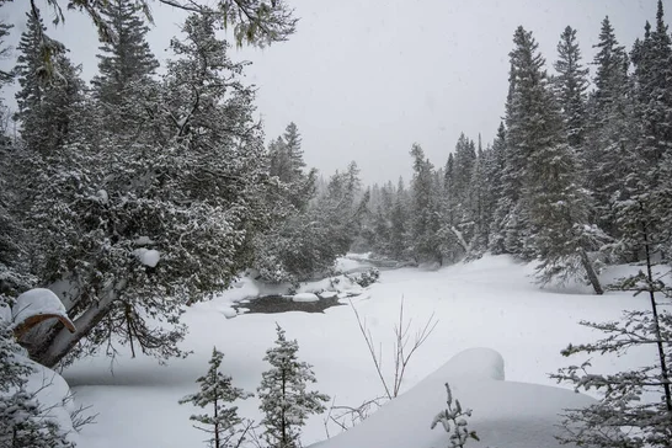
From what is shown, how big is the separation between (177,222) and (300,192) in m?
27.7

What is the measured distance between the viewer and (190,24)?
884 centimetres

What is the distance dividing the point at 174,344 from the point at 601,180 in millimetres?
28496

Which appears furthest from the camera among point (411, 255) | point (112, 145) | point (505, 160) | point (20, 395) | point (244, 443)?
point (411, 255)

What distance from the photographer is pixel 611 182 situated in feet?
69.6

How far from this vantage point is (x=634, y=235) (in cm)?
251

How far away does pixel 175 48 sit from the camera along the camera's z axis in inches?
357

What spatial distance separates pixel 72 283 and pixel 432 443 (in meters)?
9.14

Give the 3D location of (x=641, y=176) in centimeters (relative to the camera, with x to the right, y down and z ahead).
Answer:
(266, -41, 273)

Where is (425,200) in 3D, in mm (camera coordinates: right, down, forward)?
(12028, -3246, 42974)

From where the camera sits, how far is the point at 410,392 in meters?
3.81

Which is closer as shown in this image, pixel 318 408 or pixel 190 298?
pixel 318 408

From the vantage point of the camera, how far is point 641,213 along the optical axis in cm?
246

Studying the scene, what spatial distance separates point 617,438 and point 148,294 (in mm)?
7939

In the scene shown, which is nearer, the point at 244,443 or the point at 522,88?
the point at 244,443

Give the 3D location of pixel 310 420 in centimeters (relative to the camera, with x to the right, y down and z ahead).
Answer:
(-49, 394, 658)

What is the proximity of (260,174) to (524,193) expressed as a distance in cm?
1628

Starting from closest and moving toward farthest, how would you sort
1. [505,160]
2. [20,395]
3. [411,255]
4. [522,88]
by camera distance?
[20,395] < [522,88] < [505,160] < [411,255]

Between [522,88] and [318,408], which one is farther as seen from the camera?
[522,88]

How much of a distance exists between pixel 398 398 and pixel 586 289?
19.4 metres

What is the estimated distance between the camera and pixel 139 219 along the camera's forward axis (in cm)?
761

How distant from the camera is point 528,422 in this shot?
2.61 m

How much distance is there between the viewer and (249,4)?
118 inches
